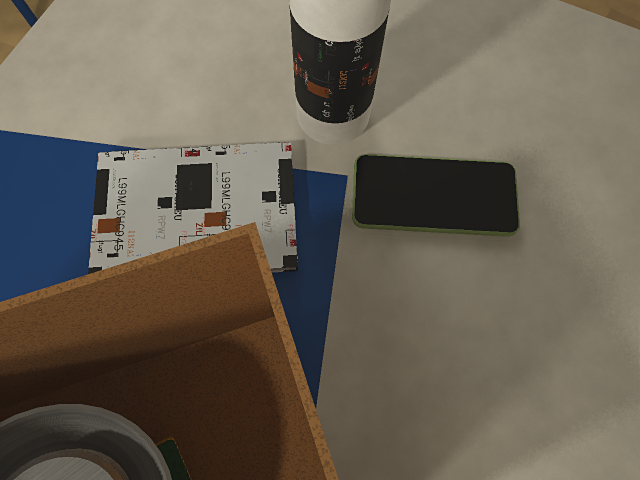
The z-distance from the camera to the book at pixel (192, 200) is four hundred seventy-three millimetres.
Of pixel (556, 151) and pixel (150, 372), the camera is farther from pixel (556, 151).
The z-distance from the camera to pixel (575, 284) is four hundred sixty-five millimetres.
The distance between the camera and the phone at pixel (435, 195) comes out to four hundred eighty-four millimetres.
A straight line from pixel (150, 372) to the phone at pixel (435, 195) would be three hundred five millimetres long.
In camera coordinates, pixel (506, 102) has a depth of five hundred twenty-eight millimetres.
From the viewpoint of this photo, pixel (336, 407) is four hundred twenty-nine millimetres away.
